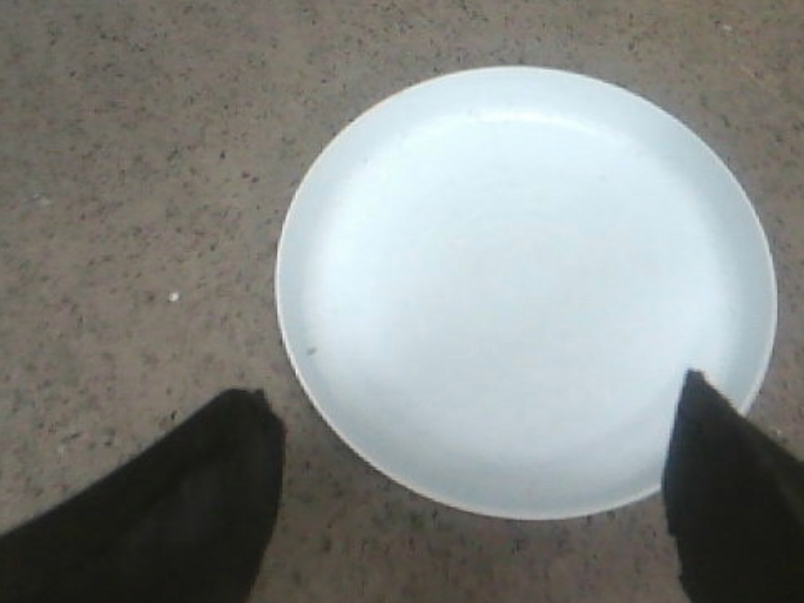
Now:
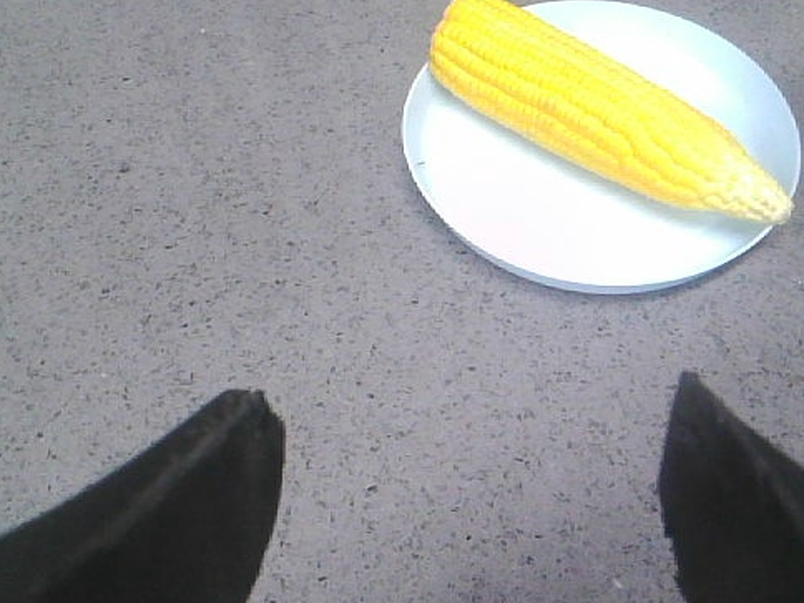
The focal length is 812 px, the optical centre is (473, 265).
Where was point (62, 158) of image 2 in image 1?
out of view
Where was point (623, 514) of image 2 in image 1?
out of view
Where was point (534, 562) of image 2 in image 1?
out of view
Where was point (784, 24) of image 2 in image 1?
[719, 51]
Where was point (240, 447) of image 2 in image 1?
on the gripper
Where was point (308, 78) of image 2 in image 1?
[130, 218]
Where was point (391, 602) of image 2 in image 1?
out of view
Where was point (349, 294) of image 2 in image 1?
hidden
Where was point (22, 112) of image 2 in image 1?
out of view
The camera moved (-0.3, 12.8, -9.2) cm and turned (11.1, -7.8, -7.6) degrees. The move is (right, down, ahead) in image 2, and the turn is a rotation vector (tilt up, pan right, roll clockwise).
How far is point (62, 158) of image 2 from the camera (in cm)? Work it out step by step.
Same point in image 1: out of view, so can't triangulate
Depth by eye ~ 39.0 cm
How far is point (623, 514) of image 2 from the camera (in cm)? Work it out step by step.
Same point in image 1: out of view, so can't triangulate
Depth by eye ~ 29.2 cm
